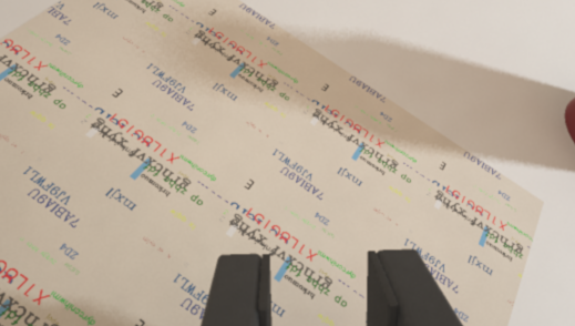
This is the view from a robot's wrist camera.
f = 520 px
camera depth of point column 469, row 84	0.248 m
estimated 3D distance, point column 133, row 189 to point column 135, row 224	0.013 m
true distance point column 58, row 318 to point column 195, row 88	0.094 m
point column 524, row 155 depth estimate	0.235 m
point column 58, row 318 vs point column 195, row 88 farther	Point column 195, row 88
